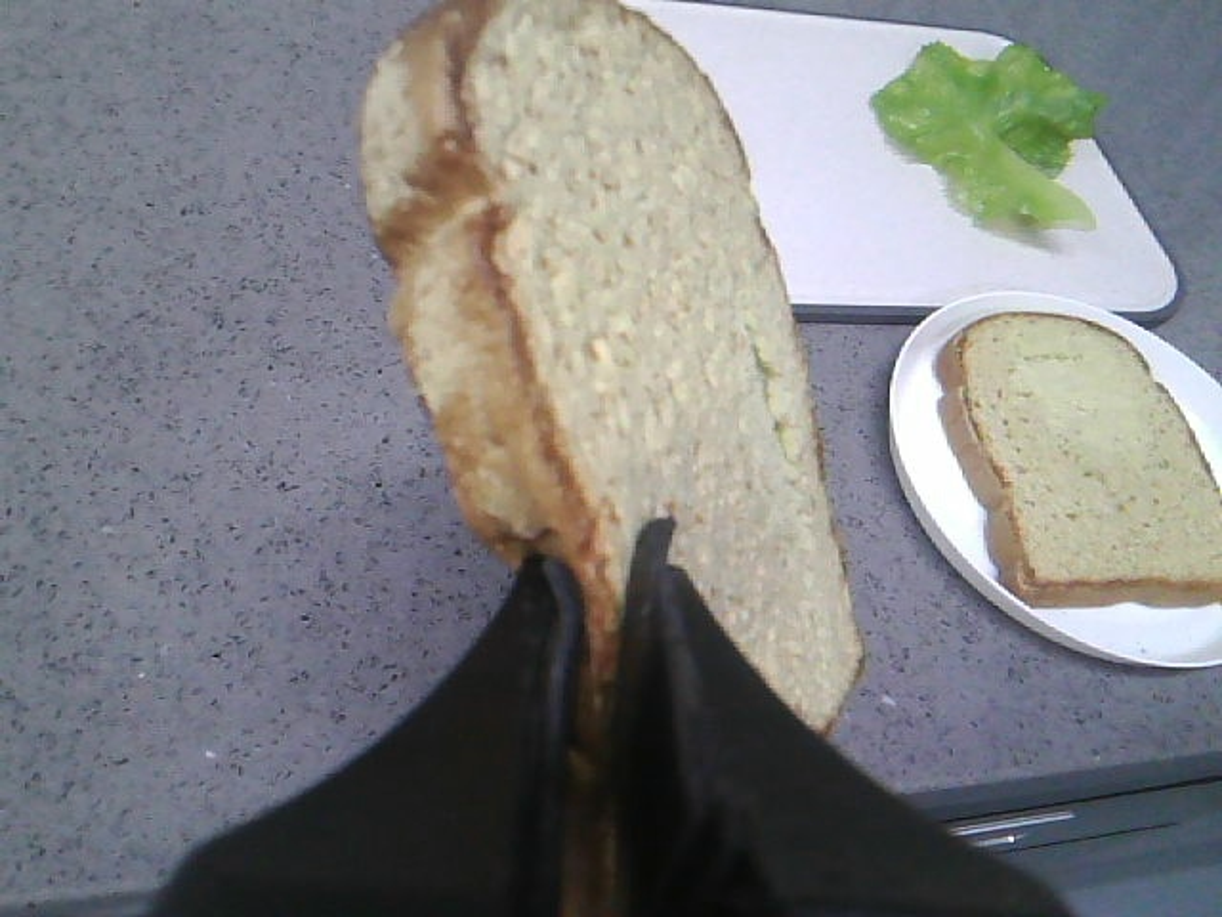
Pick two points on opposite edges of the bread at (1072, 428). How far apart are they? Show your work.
True size ≈ 13.7 cm
Edges: (1031, 314), (1134, 601)
Size in the image = √((1134 − 1031)² + (601 − 314)²) = 305 px
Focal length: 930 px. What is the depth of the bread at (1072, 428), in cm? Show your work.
Distance = focal length × true size / size in the image = 930 × 13.7 / 305 = 41.8 cm
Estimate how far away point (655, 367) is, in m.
0.139
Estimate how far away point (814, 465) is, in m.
0.187
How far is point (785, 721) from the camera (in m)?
0.084
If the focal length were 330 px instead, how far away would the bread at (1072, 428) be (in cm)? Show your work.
Distance = focal length × true size / size in the image = 330 × 13.7 / 305 = 14.8 cm
